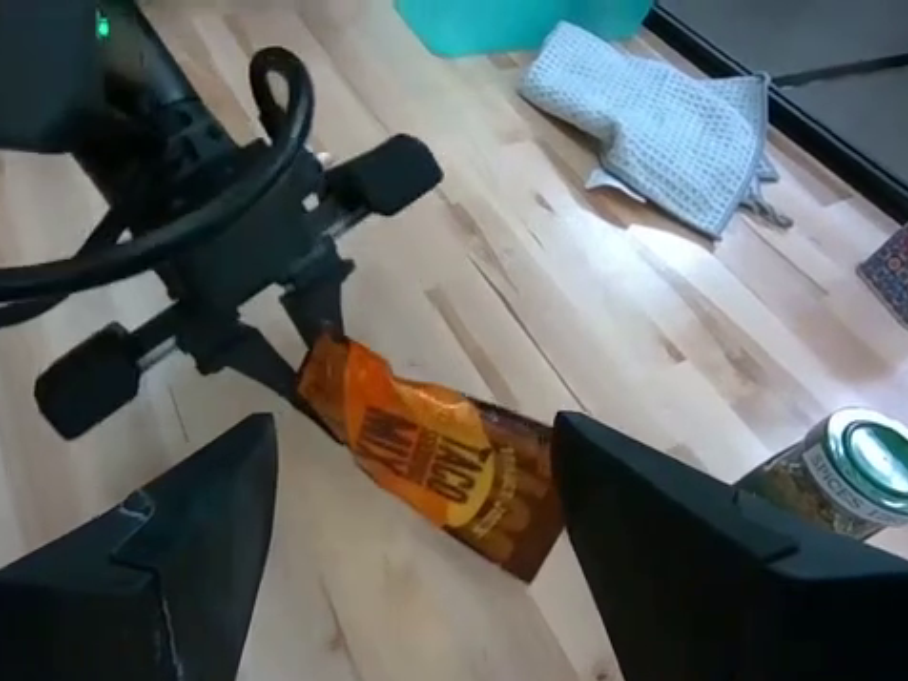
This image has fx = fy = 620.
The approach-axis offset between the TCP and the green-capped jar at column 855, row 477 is 3.9 inches.
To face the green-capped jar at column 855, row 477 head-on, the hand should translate 6.6 inches right and 2.8 inches down.
